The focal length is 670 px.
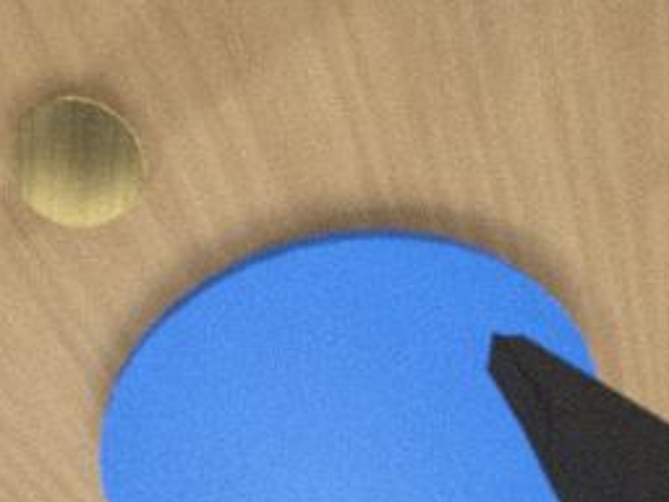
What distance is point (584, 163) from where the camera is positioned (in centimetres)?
11.8

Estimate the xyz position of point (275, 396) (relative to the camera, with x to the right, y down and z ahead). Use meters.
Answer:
(-0.011, 0.027, 0.123)

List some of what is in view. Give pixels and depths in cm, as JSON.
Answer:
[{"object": "coin", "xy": [77, 160], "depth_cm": 9.9}, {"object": "coaster", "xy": [333, 427], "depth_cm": 12.9}]

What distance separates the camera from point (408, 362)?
0.410 feet

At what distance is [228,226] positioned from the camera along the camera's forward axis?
0.363ft

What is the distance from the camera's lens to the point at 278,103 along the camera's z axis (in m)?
0.103

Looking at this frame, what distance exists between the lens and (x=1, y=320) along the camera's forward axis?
11.0 centimetres

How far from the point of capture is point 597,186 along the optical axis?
12.0 cm

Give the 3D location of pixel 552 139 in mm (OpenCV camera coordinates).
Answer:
(35, -18, 115)

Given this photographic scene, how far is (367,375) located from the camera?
0.409 ft

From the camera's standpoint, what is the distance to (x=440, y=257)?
116 mm
